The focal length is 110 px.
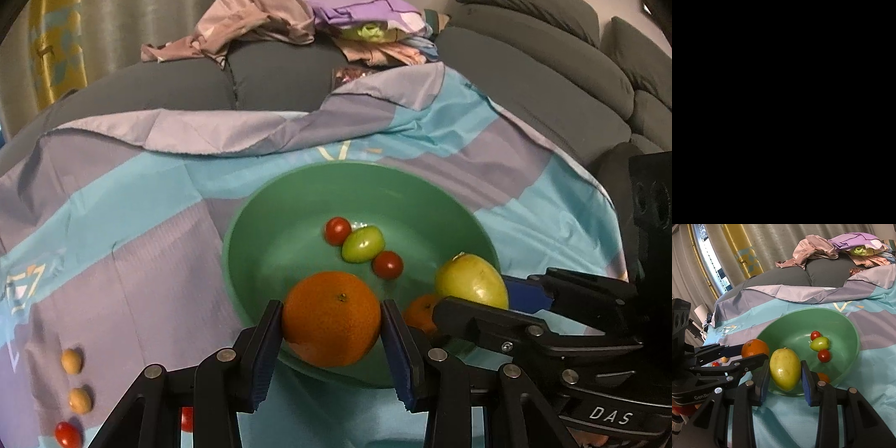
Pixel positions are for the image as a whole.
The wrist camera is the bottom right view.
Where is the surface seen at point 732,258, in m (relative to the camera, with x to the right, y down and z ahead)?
(-0.557, -0.837, 0.809)

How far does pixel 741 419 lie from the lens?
4.3 centimetres

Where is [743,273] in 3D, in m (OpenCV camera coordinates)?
(-0.442, -0.675, 0.945)

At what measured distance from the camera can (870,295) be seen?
29.5 centimetres

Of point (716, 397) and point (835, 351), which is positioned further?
point (835, 351)

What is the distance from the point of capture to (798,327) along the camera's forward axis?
277 millimetres

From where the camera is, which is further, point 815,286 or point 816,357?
point 815,286

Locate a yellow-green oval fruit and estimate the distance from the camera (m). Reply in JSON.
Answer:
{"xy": [785, 369], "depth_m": 0.094}

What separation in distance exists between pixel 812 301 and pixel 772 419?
0.404 meters

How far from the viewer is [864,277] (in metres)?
0.308

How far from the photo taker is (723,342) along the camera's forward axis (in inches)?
16.55

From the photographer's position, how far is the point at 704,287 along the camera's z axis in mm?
975

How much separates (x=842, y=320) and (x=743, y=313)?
60.7cm

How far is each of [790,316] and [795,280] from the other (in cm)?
35.2

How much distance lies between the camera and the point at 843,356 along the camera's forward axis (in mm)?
190

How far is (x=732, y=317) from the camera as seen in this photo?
0.688 metres

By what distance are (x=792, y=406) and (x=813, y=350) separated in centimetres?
13.3

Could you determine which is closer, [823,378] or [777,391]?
[777,391]
